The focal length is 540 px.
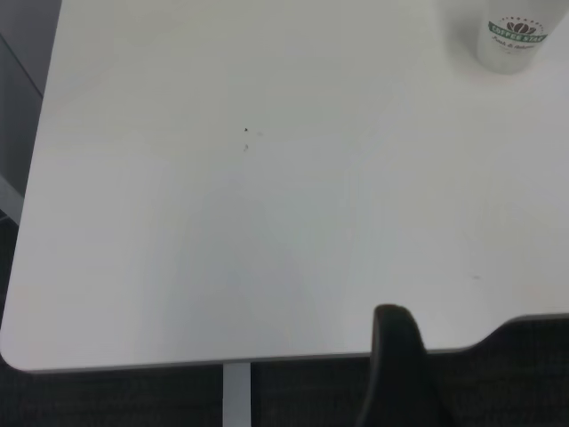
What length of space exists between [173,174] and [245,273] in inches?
5.19

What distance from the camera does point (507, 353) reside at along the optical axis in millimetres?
1215

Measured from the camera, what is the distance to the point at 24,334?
1.605ft

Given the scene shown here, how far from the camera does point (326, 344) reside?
475 millimetres

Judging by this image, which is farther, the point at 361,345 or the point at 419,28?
the point at 419,28

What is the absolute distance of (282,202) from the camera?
1.756 feet

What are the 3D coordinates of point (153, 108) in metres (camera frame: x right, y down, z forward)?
(-0.147, -0.120, 0.588)

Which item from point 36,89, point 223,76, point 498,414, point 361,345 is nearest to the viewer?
point 361,345

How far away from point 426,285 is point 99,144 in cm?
35.9

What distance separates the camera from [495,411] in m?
1.168

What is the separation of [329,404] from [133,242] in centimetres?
80.0

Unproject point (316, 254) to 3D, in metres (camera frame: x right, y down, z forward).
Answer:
(0.024, 0.033, 0.510)

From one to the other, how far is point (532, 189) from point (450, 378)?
772 mm

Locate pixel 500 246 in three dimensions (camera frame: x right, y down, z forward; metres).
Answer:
(0.194, 0.025, 0.507)

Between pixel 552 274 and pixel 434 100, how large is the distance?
0.212 m

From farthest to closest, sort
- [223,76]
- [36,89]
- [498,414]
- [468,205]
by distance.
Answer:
[498,414]
[36,89]
[223,76]
[468,205]

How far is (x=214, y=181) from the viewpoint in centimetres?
54.8

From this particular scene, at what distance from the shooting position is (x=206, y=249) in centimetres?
51.7

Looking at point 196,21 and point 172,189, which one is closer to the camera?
point 172,189

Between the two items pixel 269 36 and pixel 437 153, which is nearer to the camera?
pixel 437 153

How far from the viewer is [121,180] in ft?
1.813

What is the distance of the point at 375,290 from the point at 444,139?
17.9cm

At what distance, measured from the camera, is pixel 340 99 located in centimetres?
58.4
